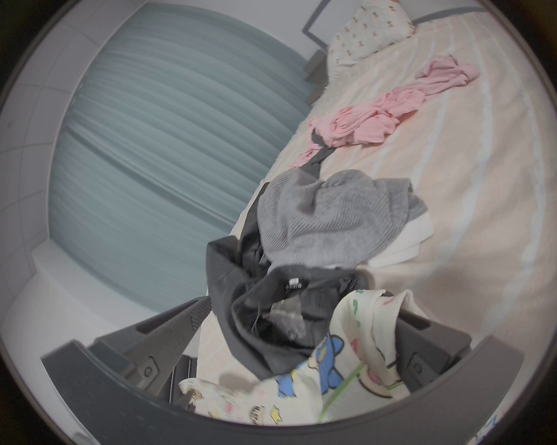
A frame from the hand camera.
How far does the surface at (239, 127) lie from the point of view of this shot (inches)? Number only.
42.6
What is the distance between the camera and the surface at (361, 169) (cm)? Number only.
23.3
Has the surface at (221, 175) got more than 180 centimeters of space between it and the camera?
No
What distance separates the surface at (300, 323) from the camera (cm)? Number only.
12.9
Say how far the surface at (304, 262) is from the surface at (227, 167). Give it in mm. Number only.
1224
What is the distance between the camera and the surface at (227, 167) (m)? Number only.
1.173
